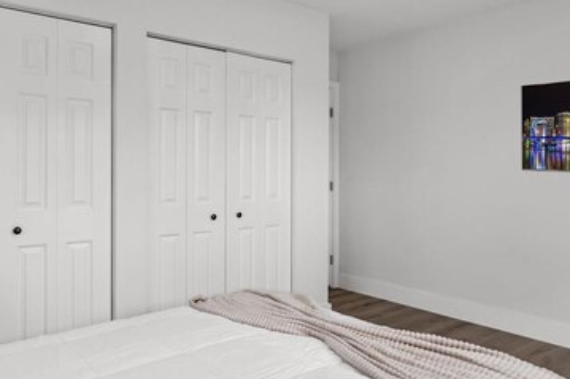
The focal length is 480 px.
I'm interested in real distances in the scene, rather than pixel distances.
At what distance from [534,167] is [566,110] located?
47 centimetres

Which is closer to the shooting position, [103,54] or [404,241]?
[103,54]

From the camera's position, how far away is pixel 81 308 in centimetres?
263

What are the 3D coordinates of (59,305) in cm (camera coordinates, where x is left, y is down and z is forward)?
(125, 64, 255)

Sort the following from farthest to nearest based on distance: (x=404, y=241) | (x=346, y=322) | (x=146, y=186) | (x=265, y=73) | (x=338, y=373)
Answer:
(x=404, y=241)
(x=265, y=73)
(x=146, y=186)
(x=346, y=322)
(x=338, y=373)

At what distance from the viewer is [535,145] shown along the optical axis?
3.84 m

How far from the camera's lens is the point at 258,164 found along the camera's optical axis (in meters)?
3.49

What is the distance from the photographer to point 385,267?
16.0 ft

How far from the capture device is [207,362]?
1.80 metres

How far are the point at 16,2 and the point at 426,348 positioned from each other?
2.52 meters

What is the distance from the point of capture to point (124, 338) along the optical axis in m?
2.02

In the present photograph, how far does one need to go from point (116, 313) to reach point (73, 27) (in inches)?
65.8

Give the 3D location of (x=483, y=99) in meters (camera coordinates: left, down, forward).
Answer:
(-1.63, -0.76, 4.12)

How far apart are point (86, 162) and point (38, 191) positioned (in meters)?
0.30

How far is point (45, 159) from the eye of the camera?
246cm

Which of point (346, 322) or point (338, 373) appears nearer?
point (338, 373)

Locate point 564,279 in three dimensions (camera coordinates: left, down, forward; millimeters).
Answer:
(-2032, 657, 3734)

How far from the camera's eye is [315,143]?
385 cm

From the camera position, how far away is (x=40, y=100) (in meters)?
2.44

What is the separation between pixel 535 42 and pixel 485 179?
1.13 m

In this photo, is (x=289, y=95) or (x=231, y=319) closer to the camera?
(x=231, y=319)

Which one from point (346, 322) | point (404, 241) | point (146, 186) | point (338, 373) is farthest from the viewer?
point (404, 241)

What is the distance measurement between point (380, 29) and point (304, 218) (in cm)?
197
